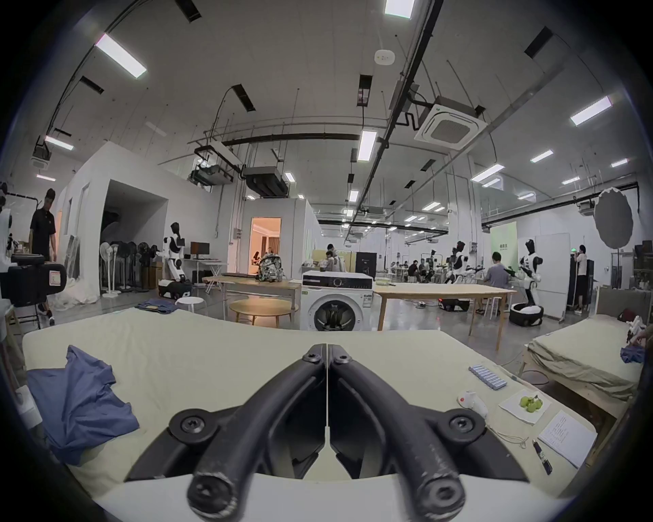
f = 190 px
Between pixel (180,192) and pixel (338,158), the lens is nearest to pixel (180,192).
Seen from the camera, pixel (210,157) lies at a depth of 489 centimeters.
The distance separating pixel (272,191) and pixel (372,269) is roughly 521 centimeters.
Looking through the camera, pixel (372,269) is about 833 centimeters away.
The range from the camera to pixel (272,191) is 609 centimeters.
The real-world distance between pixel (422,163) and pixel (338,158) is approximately 361 centimeters.
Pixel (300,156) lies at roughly 735 centimeters from the camera.
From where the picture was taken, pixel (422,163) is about 690 centimeters away.
